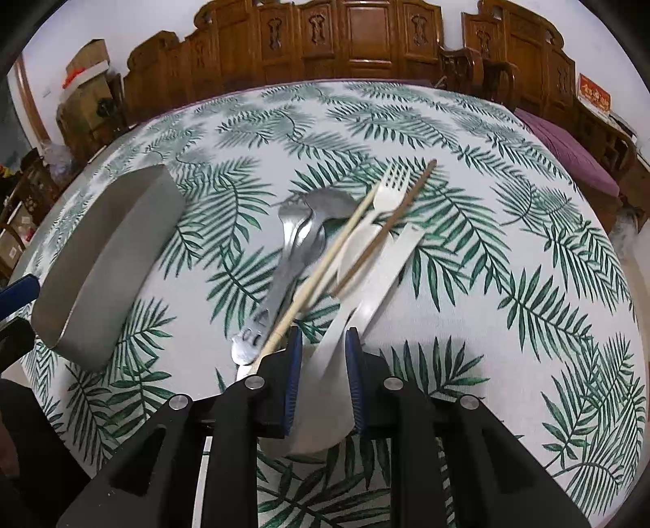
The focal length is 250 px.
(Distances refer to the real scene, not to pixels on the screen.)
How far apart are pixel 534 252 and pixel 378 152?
0.197 m

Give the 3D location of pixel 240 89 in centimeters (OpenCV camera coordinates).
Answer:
(-45.2, -100.7, 104.2)

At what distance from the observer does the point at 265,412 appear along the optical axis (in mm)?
68

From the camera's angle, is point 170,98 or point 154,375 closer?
point 154,375

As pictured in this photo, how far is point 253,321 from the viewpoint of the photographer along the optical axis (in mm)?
150

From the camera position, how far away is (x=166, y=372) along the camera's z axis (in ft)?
0.455

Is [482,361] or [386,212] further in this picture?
[386,212]

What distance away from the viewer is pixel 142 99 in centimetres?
110.3

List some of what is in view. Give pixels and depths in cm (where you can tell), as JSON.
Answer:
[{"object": "tray", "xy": [102, 259]}, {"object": "white utensil handle", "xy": [331, 345], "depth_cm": 13.1}]

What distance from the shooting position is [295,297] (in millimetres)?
158

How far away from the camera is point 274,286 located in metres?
0.163

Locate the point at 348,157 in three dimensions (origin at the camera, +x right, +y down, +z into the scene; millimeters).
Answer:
(28, -130, 256)

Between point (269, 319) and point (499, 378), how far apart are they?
0.149 meters

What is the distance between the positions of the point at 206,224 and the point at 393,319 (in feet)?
0.610

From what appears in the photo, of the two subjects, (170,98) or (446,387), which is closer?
(446,387)

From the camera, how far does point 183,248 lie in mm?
202

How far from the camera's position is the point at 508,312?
138mm

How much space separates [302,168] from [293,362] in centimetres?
21.5
